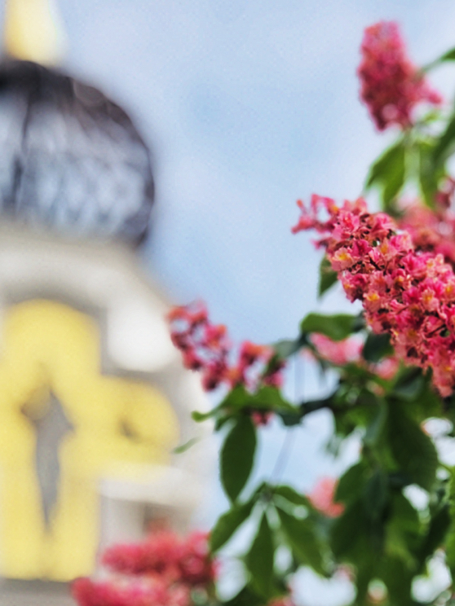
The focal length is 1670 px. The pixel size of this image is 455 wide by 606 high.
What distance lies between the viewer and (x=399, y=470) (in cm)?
345

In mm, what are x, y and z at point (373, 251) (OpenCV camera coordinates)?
(214, -76, 2463)

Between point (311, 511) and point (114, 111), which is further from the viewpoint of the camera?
point (114, 111)

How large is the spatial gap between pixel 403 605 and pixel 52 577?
11.9 meters

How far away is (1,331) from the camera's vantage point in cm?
1683

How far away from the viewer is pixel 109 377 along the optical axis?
16851 millimetres

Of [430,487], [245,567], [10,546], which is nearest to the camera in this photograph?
[430,487]

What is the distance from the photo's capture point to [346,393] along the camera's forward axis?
146 inches

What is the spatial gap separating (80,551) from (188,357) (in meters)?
12.4

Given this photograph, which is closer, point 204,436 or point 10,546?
point 204,436

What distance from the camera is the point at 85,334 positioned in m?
17.0

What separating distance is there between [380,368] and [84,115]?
13165 mm

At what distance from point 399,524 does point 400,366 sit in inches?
14.8

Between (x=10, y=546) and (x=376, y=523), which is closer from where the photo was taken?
(x=376, y=523)

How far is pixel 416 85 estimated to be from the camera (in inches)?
169

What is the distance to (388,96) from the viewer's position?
4285 mm

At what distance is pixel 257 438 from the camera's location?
348 centimetres

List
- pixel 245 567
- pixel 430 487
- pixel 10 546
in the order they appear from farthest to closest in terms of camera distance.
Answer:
pixel 10 546 > pixel 245 567 > pixel 430 487

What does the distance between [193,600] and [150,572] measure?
15 cm

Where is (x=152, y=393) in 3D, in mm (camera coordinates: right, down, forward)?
(-755, 911, 16887)

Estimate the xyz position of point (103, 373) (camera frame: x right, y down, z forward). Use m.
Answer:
(-1.25, 0.71, 16.86)

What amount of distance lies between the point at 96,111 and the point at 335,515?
13.1 m

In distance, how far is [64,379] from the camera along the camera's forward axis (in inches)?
654
